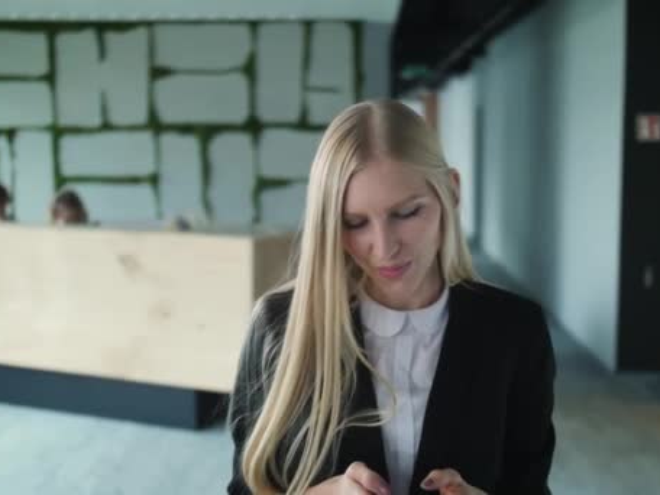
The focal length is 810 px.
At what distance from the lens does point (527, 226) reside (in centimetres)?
855

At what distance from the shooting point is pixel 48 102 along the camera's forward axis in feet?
25.7

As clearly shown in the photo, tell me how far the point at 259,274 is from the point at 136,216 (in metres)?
4.12

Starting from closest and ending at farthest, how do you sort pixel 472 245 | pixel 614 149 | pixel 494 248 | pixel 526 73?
pixel 614 149 → pixel 526 73 → pixel 494 248 → pixel 472 245

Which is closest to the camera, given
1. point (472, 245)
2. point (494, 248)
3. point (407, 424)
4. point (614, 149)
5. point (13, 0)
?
point (407, 424)

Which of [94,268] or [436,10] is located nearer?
[94,268]

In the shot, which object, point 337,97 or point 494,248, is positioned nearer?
point 337,97

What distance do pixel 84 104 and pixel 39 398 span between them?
3.84m

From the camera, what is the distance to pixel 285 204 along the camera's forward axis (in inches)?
306

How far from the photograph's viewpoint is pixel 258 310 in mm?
1257

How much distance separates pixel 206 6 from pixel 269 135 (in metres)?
1.39

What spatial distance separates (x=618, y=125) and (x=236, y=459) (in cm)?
472

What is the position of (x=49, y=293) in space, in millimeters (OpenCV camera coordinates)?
(-1552, 253, 4502)

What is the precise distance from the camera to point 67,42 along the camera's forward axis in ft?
25.3

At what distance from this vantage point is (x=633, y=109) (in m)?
5.25

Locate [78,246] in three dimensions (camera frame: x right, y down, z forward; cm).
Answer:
(-136, 0, 440)

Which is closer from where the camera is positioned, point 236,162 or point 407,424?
point 407,424

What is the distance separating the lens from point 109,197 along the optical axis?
795cm

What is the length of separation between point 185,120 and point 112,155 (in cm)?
82

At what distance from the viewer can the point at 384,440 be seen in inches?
46.0

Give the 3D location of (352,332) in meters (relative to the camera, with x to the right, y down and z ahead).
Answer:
(0.03, 0.12, 1.18)

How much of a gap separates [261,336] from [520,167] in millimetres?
7978

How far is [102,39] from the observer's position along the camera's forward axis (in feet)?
25.2
